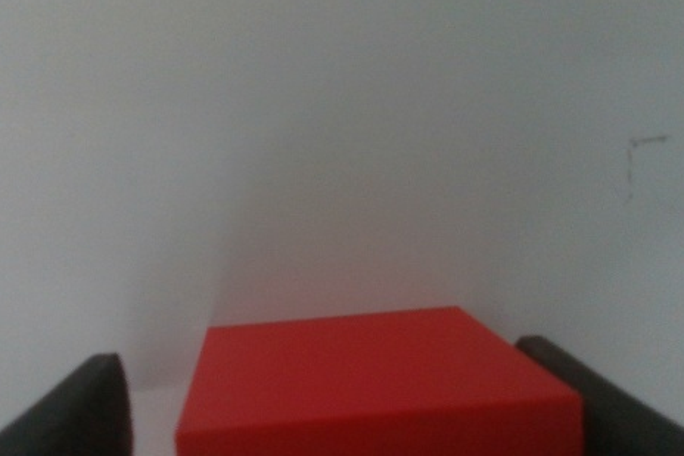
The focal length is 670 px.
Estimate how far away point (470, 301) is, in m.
0.148
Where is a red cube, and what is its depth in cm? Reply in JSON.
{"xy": [375, 396], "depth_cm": 9.7}
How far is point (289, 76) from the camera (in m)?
0.143
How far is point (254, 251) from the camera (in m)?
0.145
